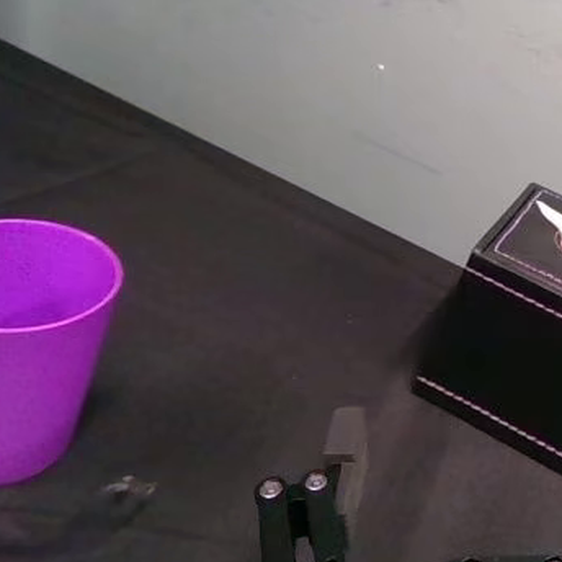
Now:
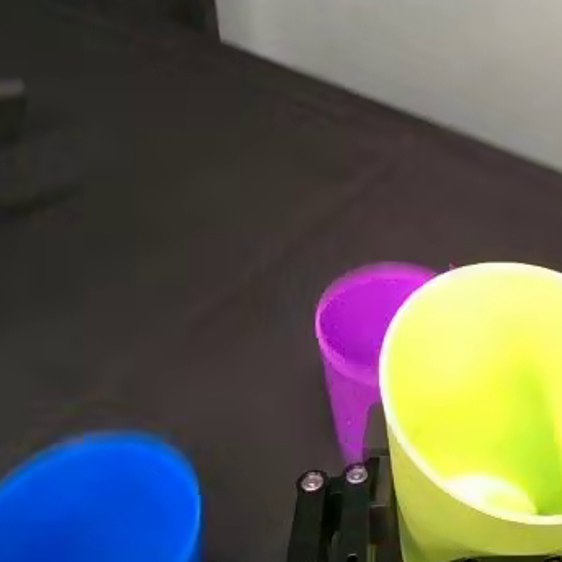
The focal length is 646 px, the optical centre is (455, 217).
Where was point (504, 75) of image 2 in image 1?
[291, 118]
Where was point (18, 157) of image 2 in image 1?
out of view
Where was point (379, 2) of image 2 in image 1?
[169, 25]
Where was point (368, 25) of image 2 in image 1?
[154, 47]
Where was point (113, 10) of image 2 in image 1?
out of view
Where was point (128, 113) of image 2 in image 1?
out of view
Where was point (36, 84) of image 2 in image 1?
out of view
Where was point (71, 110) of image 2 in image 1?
out of view
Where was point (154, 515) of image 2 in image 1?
out of view
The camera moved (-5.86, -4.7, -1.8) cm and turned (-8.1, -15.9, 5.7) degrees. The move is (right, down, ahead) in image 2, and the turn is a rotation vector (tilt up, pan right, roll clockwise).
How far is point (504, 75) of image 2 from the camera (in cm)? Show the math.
Same point in image 1: (291, 118)
Lens distortion: small
Corrected for the turn = (291, 118) rotated by (8.1, 15.9, -5.7) degrees = (458, 34)
Disparity in x = 458 - 504 = -46 px
Pixels from centre = 458 - 455 = 3 px
Depth = (focal length * move right - pixels from centre * move ahead) / disparity = (646 * (-5.86) - 3 * (-1.8)) / (-46) = (-3785.56 - (-5.4)) / (-46) = -3780.16 / (-46) = 82.2 cm
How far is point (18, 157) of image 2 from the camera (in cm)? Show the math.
Same point in image 1: out of view, so can't triangulate
Estimated depth: about 45.9 cm
